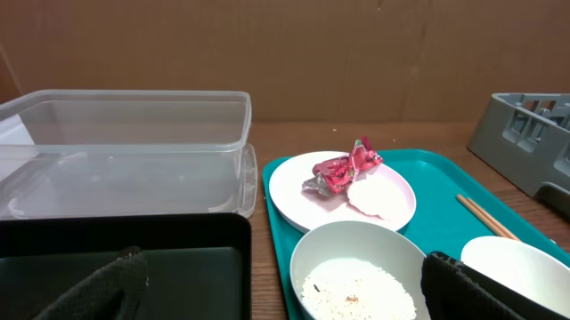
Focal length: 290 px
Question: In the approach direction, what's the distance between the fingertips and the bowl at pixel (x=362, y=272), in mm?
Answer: 128 mm more.

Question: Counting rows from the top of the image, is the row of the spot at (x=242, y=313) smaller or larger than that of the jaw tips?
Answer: The row number is larger for the spot at (x=242, y=313).

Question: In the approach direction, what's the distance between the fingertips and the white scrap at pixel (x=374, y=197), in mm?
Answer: 256 mm more.

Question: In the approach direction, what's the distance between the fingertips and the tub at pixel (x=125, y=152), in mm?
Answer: 190 mm more.

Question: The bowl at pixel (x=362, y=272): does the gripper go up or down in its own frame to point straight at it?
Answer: For pointing at the bowl at pixel (x=362, y=272), the required vertical shift in the gripper's frame is down.

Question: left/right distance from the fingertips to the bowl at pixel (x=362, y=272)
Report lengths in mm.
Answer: Looks like 72 mm to the right.

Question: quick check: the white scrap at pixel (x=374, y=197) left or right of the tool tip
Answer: Easy: right.

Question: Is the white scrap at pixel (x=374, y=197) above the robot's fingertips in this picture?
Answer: Yes.

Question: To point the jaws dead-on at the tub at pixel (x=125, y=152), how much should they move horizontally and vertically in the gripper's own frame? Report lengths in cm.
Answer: The in-plane displacement from the gripper axis to the tub at pixel (x=125, y=152) amounts to 16.0 cm to the left and 4.6 cm down.

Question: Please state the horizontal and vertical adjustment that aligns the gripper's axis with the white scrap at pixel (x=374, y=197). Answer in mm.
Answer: Go 119 mm to the right and 142 mm down.

